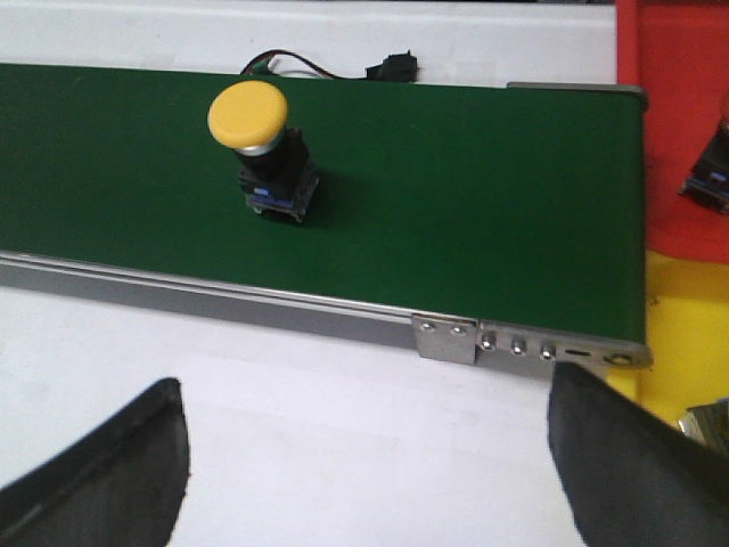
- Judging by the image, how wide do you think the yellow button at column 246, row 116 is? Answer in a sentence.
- The yellow button at column 246, row 116 has a width of 36 millimeters.
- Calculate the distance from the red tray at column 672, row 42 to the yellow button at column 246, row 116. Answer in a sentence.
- The vector from the red tray at column 672, row 42 to the yellow button at column 246, row 116 has a length of 339 millimeters.
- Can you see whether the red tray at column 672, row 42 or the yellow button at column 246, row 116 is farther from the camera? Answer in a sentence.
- Measured from the camera, the farther of the red tray at column 672, row 42 and the yellow button at column 246, row 116 is the red tray.
